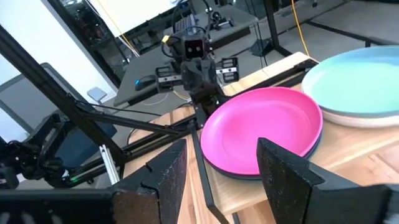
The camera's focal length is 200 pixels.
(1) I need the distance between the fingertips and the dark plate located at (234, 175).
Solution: 195 millimetres.
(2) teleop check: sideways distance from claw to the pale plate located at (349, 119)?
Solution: Right: 202 millimetres.
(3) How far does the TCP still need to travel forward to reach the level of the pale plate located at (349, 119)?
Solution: 171 millimetres.
